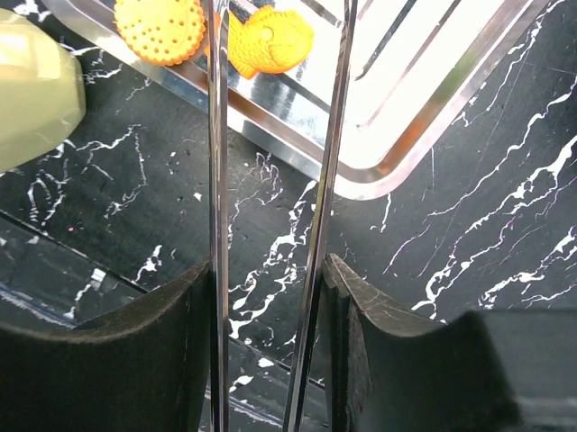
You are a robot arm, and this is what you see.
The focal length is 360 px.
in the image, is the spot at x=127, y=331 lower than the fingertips Yes.
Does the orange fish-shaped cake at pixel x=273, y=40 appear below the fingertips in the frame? No.
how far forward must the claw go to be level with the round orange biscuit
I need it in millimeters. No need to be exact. 125mm in the pointing direction.
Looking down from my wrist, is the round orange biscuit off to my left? Yes.
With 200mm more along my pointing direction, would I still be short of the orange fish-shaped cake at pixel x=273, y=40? No.
